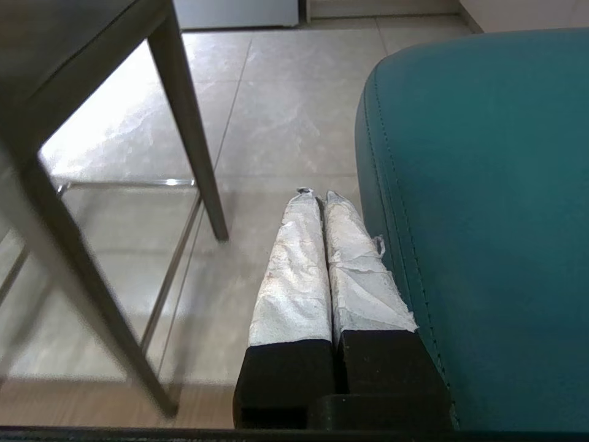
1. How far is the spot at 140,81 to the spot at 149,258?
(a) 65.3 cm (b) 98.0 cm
(b)
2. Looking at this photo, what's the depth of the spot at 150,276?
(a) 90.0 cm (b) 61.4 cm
(a)
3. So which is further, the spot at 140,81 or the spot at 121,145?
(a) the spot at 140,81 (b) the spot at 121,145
(a)
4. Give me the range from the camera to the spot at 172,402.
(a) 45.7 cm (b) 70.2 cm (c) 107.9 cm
(b)
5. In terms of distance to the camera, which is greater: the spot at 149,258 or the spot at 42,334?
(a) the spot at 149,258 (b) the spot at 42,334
(a)
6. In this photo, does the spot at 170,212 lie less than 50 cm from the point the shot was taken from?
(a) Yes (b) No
(b)
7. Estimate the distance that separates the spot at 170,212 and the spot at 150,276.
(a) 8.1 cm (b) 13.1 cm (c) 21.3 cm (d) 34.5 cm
(c)
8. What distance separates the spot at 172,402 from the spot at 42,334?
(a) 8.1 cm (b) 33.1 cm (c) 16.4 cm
(b)
